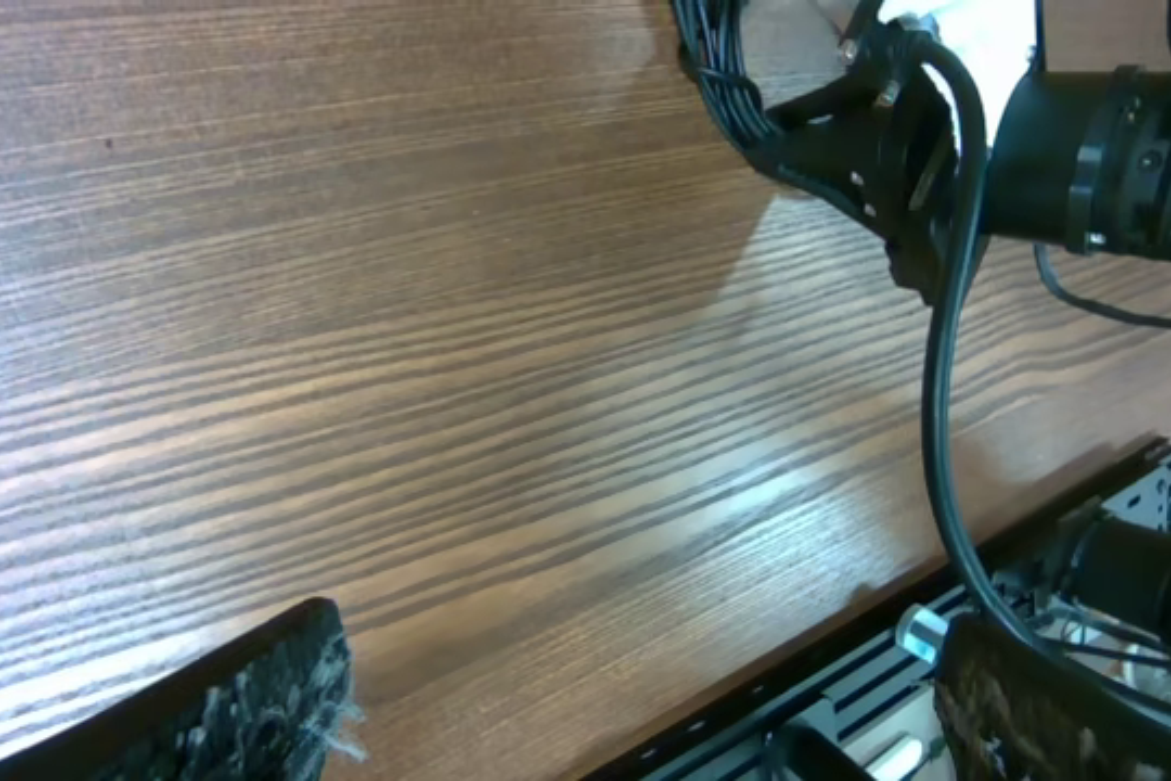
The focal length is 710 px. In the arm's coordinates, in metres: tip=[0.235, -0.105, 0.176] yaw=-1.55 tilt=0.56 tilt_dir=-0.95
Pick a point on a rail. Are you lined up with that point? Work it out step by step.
Rail: pixel (825, 708)
Spot straight below the gripper: (412, 408)
Offset right in the image ≈ 0.205 m
Offset up in the image ≈ -0.177 m
Image right, in the arm's axes = (cos(yaw), sin(yaw)) = (cos(-1.55), sin(-1.55)) = (0.021, -1.000)
Image up, in the arm's axes = (-sin(yaw), cos(yaw)) = (1.000, 0.021)
Move = offset right × image right + offset up × image up = 0.205 × (0.021, -1.000) + (-0.177) × (1.000, 0.021) = (-0.173, -0.209) m
Target = tip + move = (0.235, -0.105) + (-0.173, -0.209) = (0.062, -0.314) m
Length of the move = √((-0.173)² + (-0.209)²) = 0.271 m
Lined up (within 0.02 m)? 0.271 ≥ 0.02, so no
